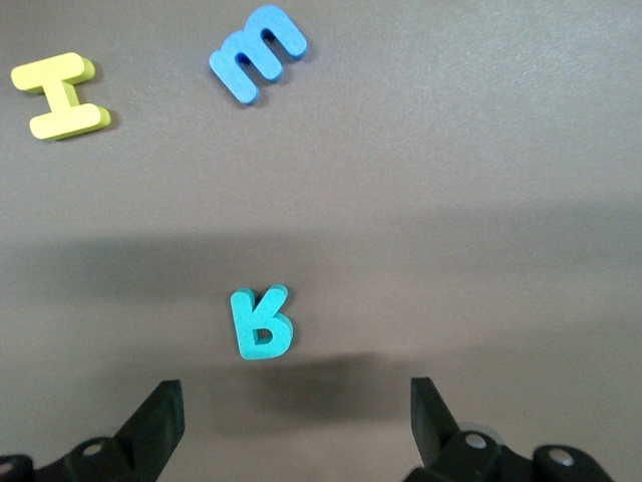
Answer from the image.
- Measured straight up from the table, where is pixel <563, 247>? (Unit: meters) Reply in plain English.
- Relative to the table, the height of pixel <563, 247> is 0.000 m.
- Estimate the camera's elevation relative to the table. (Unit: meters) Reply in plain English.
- The lens's height over the table is 0.172 m.
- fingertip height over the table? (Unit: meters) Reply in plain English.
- The fingertips are 0.023 m off the table.
